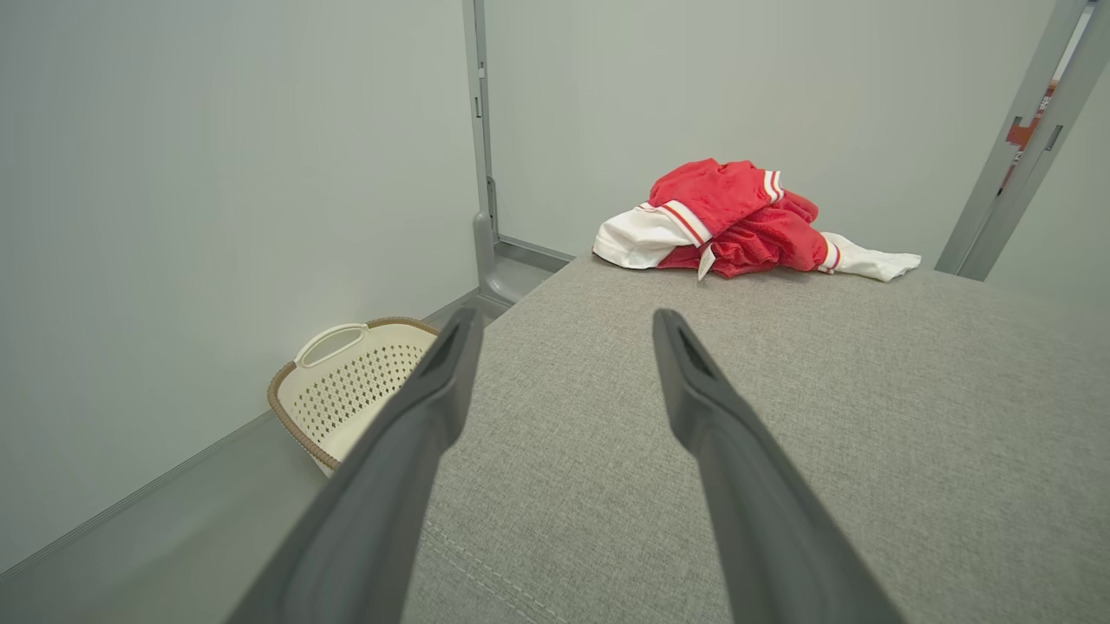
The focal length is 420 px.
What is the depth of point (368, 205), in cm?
64.3
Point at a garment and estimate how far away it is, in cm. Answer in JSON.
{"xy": [718, 222], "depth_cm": 38.1}
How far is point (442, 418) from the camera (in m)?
0.079
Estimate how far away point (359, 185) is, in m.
0.621
